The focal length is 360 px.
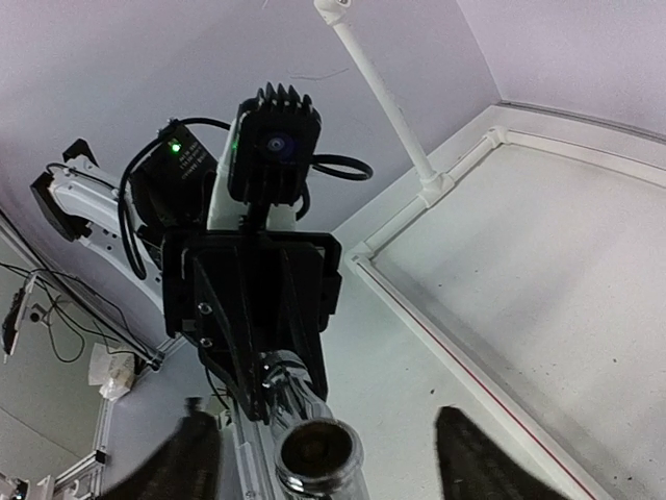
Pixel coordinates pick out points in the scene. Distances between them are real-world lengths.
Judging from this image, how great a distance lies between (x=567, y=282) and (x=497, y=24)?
56.3 cm

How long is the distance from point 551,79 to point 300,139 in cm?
69.6

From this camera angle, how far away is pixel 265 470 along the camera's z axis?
408mm

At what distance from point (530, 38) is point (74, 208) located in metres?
0.805

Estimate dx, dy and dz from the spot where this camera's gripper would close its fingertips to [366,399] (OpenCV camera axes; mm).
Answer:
(49, 135, 329)

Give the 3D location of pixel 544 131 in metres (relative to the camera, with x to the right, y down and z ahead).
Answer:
(0.414, -0.224, 0.566)

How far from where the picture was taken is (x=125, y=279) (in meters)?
0.694

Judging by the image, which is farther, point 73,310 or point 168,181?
point 73,310

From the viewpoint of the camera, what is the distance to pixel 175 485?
6.2cm

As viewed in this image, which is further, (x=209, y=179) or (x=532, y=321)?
(x=532, y=321)

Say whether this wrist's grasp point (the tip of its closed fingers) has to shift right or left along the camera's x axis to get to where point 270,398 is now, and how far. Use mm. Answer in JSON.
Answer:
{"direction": "left", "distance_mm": 23}

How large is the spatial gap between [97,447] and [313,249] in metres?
0.859

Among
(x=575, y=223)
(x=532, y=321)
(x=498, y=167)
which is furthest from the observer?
(x=498, y=167)

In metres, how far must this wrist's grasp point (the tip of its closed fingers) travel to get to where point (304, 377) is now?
0.036

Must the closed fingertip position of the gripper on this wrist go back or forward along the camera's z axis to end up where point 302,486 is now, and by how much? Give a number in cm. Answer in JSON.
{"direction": "back", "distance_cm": 2.0}

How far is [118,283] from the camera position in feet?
2.261

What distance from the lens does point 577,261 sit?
0.367 metres

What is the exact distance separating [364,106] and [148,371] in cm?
79.6

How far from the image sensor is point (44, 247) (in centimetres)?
60.0

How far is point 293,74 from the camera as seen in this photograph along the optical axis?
620mm

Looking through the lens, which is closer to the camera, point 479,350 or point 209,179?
point 209,179

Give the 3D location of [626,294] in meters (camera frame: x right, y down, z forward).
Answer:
(0.332, 0.048, 0.297)

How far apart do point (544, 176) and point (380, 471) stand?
19.24 inches

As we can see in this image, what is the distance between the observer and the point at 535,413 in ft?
0.945

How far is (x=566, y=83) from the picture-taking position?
54.2 cm

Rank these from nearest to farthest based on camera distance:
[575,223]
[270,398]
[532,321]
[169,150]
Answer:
[270,398], [169,150], [532,321], [575,223]

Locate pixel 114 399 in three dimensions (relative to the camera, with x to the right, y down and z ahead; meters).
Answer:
(-0.550, 0.388, 0.772)
